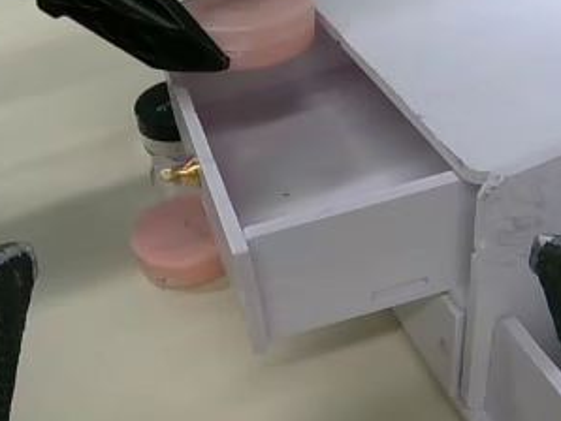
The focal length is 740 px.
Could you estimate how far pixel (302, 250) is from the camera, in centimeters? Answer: 22.2 cm
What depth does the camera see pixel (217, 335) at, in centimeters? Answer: 33.6 cm
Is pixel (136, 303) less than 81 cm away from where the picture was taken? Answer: Yes
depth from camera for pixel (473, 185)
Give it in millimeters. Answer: 226 mm
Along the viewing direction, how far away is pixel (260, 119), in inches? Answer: 12.9 in
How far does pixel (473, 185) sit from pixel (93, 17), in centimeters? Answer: 15.4 cm
